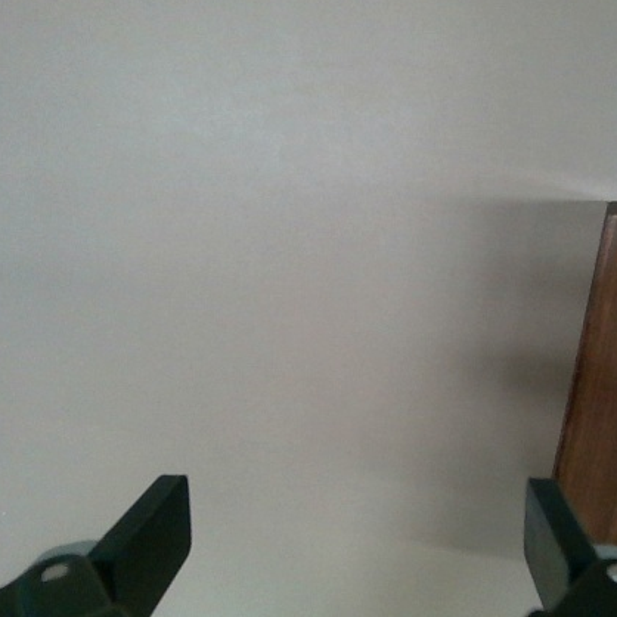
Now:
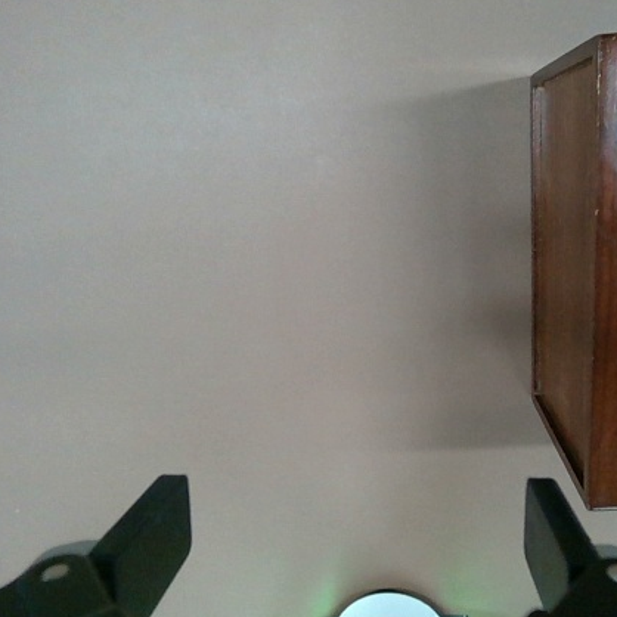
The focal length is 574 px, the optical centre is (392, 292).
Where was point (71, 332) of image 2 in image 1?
[98, 351]
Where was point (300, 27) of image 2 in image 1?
[391, 108]
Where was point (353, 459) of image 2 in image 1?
[349, 537]
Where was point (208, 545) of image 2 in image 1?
[184, 591]
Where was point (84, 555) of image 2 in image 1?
on the gripper
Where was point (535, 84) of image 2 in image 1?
[611, 212]
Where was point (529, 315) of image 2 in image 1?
[557, 432]
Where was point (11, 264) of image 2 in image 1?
[56, 274]
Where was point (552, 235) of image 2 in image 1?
[602, 369]
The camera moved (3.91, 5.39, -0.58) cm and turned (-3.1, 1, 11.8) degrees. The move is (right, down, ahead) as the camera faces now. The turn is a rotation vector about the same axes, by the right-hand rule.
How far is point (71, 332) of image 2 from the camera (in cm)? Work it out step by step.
In image 1: (98, 351)
Lens distortion: small
With the camera's turn undone = (98, 351) rotated by (3.1, -1, -11.8) degrees = (103, 380)
Disparity in y = 380 − 332 = 48 px
Pixels from centre = 380 − 292 = 88 px
Depth = (focal length × move down − pixels from centre × move ahead) ÷ disparity = (574 × 5.39 − 88 × (-0.58)) ÷ 48 = (3093.86 − (-51.04)) ÷ 48 = 3144.9 ÷ 48 = 65.5 cm
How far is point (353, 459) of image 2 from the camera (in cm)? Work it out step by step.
In image 1: (349, 537)
Lens distortion: small
With the camera's turn undone = (349, 537) rotated by (3.1, -1, -11.8) degrees = (387, 506)
Disparity in y = 506 − 459 = 47 px
Pixels from centre = 506 − 292 = 214 px
Depth = (focal length × move down − pixels from centre × move ahead) ÷ disparity = (574 × 5.39 − 214 × (-0.58)) ÷ 47 = (3093.86 − (-124.12)) ÷ 47 = 3217.98 ÷ 47 = 68.5 cm
